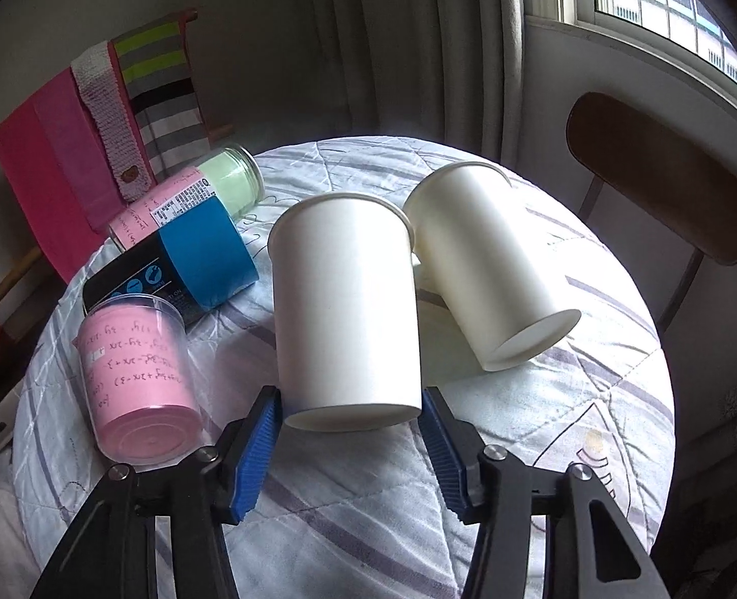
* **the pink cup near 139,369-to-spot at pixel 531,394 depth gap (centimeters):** 2.6
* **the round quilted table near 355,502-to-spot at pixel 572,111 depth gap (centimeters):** 32.1
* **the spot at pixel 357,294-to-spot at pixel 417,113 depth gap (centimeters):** 68.4
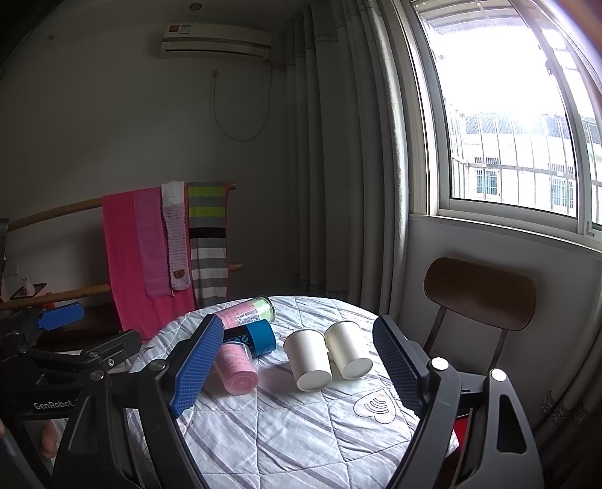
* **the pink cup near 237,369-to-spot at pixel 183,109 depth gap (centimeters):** 87.8
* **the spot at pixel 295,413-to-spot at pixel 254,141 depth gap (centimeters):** 119.1
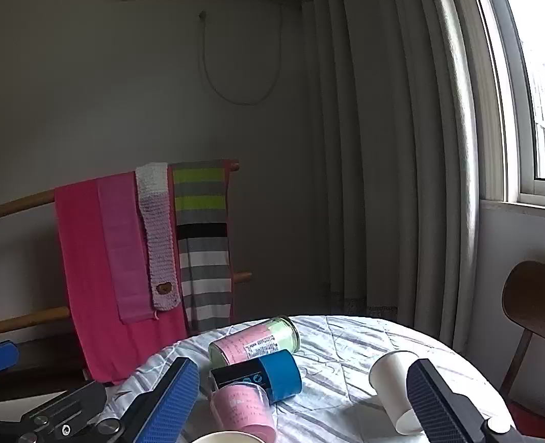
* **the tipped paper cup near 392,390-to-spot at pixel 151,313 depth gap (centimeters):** 82.1
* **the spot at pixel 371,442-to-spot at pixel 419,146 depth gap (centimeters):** 60.5
